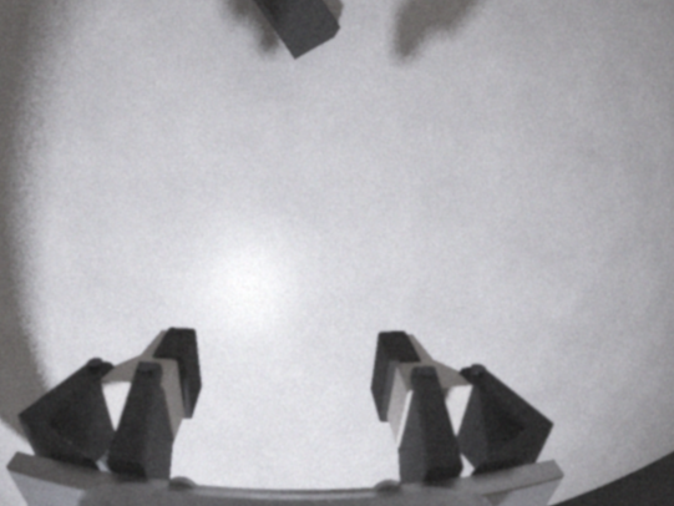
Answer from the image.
In the pointing direction, the distance still to close between the jaws and the box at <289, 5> is 14.7 cm.
In the pointing direction, the distance still to close between the jaws and pixel <420, 232> is 18.6 cm.
In the pointing direction, the distance still to close between the jaws and pixel <400, 60> is 18.3 cm.
In the pointing direction, the distance still to close between the jaws and pixel <327, 463> is 19.0 cm.
Aligning the fingers with the box, as seen in the wrist camera, takes a vertical move of 15.4 cm up.
Aligning the TCP with pixel <327, 463> requires a shift to the right.
The off-center distance of pixel <420, 232> from the gripper centerline is 10.4 cm right.
